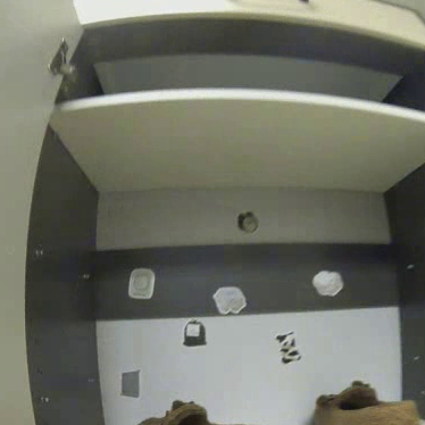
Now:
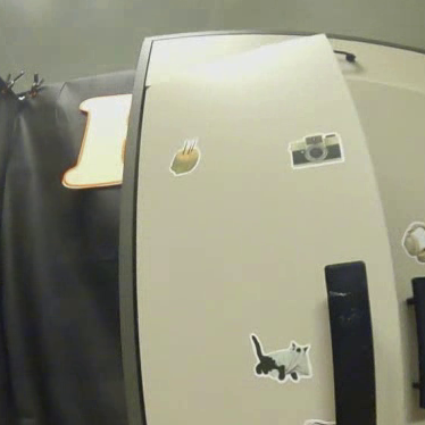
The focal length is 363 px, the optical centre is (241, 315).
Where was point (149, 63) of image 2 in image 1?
[76, 10]
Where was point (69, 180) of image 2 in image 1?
out of view
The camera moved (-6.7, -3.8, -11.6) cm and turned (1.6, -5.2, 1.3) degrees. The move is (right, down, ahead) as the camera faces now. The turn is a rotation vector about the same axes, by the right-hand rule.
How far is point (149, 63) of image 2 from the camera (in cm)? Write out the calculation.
Match in image 1: (76, 10)
Lens distortion: too large to triangulate
Depth by eye ≈ 40.1 cm
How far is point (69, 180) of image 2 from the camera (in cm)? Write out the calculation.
Match in image 1: out of view, so can't triangulate
Depth by eye ≈ 70.3 cm
